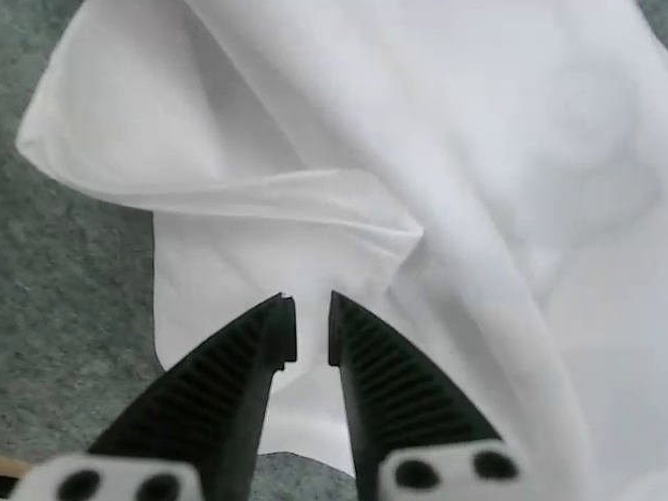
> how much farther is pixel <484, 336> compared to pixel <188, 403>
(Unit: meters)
0.070 m.
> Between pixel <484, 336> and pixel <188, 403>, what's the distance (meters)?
0.104 m.
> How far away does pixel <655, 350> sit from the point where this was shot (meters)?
0.169 m.
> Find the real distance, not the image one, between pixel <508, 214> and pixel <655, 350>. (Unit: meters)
0.075 m.
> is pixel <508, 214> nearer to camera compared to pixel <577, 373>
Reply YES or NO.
YES.
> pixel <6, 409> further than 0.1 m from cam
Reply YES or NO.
YES.
